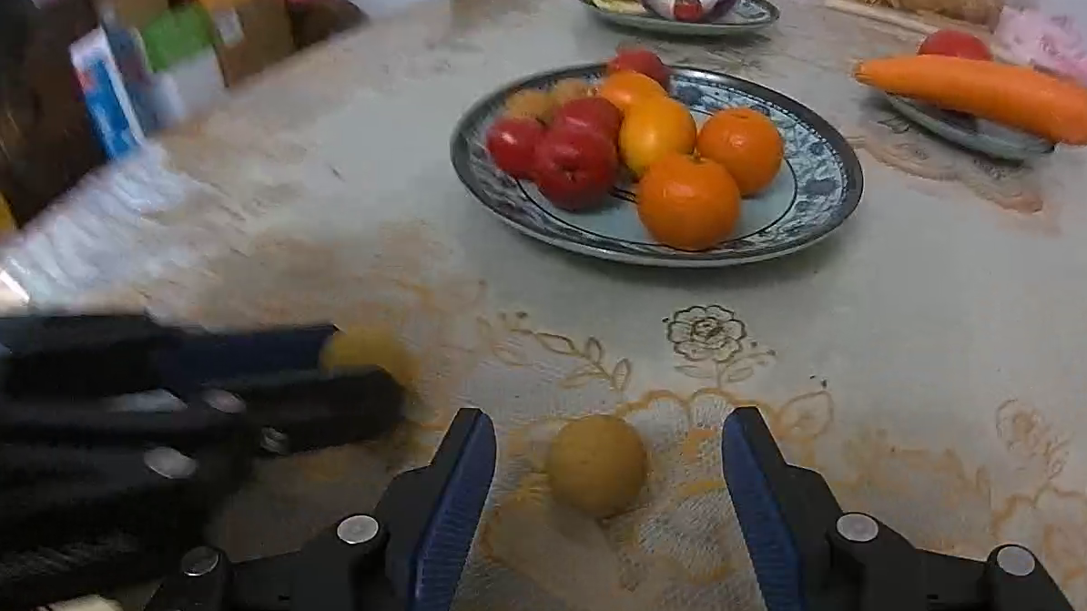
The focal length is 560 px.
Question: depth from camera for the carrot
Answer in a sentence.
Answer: The carrot has a depth from the camera of 266 millimeters.

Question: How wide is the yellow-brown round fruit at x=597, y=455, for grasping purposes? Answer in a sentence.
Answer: The real-world width of the yellow-brown round fruit at x=597, y=455 is close to 22 millimeters.

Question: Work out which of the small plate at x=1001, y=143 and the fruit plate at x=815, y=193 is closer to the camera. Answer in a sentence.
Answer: Of the two, the small plate at x=1001, y=143 and the fruit plate at x=815, y=193, the one nearest the camera is the fruit plate.

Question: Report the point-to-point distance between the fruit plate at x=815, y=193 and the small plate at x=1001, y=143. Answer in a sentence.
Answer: The distance from the fruit plate at x=815, y=193 to the small plate at x=1001, y=143 is 174 millimeters.

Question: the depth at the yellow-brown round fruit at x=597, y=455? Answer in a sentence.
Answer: Measured from the camera, the yellow-brown round fruit at x=597, y=455 is 117 millimeters away.

